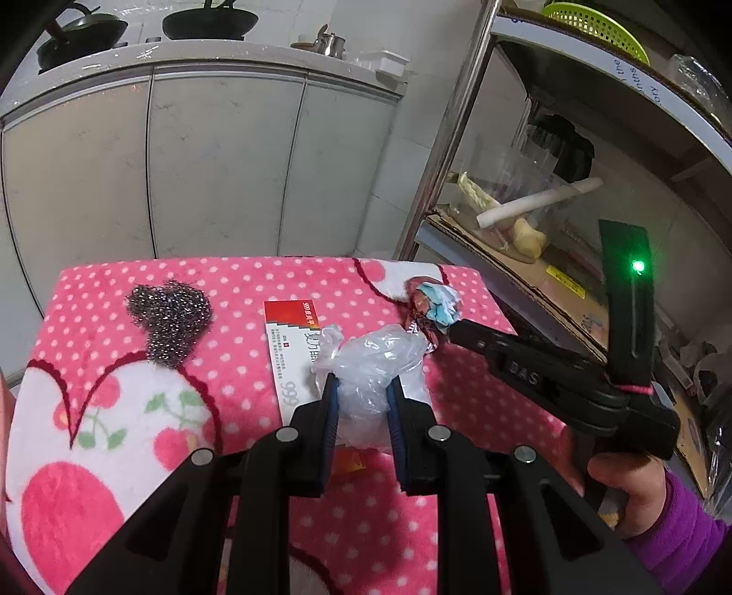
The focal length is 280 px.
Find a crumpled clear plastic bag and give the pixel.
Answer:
[373,366]

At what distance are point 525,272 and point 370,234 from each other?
78.4 cm

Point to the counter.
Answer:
(92, 412)

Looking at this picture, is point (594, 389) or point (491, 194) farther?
point (491, 194)

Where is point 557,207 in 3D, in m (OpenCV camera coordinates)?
(0.339, -0.182, 0.384)

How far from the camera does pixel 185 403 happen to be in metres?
0.15

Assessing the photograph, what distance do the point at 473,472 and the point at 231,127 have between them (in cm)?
73.9

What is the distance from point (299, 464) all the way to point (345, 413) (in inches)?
2.04

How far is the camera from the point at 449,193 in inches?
17.44

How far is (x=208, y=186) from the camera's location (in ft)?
1.88

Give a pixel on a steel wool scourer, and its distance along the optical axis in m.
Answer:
[169, 316], 0.161 m

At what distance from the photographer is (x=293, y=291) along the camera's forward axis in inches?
10.01

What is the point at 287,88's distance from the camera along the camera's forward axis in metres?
0.52

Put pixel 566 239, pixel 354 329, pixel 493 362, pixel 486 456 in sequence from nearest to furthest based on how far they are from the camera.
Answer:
1. pixel 486 456
2. pixel 493 362
3. pixel 354 329
4. pixel 566 239

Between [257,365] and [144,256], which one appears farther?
[144,256]

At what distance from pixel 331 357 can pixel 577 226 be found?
29.90 inches

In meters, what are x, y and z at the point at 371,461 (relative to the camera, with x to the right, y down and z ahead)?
(0.005, 0.096, 0.164)

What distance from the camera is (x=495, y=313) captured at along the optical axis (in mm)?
315

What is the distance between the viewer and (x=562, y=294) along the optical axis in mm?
360

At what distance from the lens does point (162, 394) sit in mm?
149
